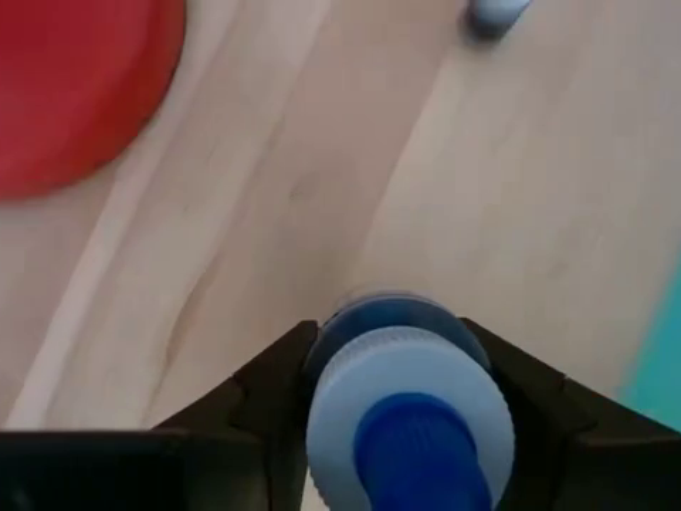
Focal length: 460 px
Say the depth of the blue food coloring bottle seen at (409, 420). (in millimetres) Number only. 59
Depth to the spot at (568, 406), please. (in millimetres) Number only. 63
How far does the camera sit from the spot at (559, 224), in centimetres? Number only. 18.3
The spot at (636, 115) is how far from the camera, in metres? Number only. 0.188
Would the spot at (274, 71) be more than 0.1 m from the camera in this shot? yes
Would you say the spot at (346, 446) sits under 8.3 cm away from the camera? yes
